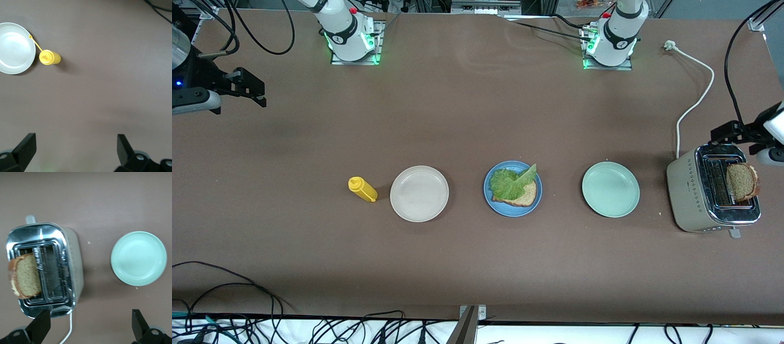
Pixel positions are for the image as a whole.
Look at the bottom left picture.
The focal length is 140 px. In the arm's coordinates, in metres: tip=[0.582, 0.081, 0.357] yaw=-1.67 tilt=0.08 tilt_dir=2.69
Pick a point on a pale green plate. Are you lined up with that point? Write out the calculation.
Pale green plate: at (138, 258)
Where the gripper would land: (100, 260)
Offset right in the picture: about 0.144 m
Offset up in the picture: about 0.004 m
Picture right, in the arm's axes = (cos(yaw), sin(yaw)) = (cos(-1.67), sin(-1.67)) = (-0.099, -0.995)
Picture up, in the arm's axes = (-sin(yaw), cos(yaw)) = (0.995, -0.099)
Move = offset right * picture right + offset up * picture up = 0.144 * (-0.099, -0.995) + 0.004 * (0.995, -0.099) = (-0.010, -0.144) m
New position = tip + move = (0.582, 0.081) + (-0.010, -0.144) = (0.572, -0.063) m
Distance to move = sqrt((-0.010)^2 + (-0.144)^2) = 0.144 m
Lined up (within 0.02 m)? 0.144 >= 0.02, so no
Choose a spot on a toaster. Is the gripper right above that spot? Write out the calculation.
Toaster: at (72, 262)
Where the gripper would land: (100, 260)
Offset right in the picture: about -0.067 m
Offset up in the picture: about 0.024 m
Picture right, in the arm's axes = (cos(yaw), sin(yaw)) = (cos(-1.67), sin(-1.67)) = (-0.099, -0.995)
Picture up, in the arm's axes = (-sin(yaw), cos(yaw)) = (0.995, -0.099)
Move = offset right * picture right + offset up * picture up = -0.067 * (-0.099, -0.995) + 0.024 * (0.995, -0.099) = (0.031, 0.064) m
New position = tip + move = (0.582, 0.081) + (0.031, 0.064) = (0.613, 0.145) m
Distance to move = sqrt(0.031^2 + 0.064^2) = 0.071 m
Lined up (within 0.02 m)? 0.071 >= 0.02, so no
